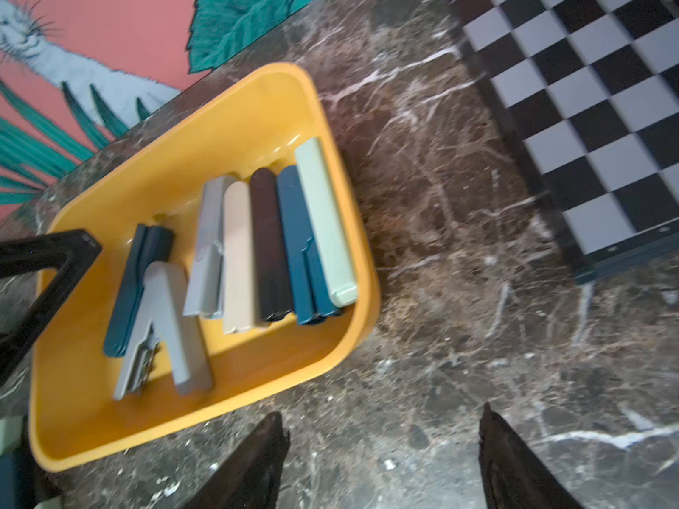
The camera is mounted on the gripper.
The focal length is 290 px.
> Which way should I jog the tool to line it up with the shallow yellow plastic storage box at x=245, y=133, left or right?
left
> Which way should I jog the tool to line it up with the chequered board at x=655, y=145, left or right?
right
> Along the approach axis only, how far from the fingertips to the chequered board? A rough figure will do.
5 inches
> What's the approach distance from the fingertips to the shallow yellow plastic storage box? A rough figure will do.
10 inches
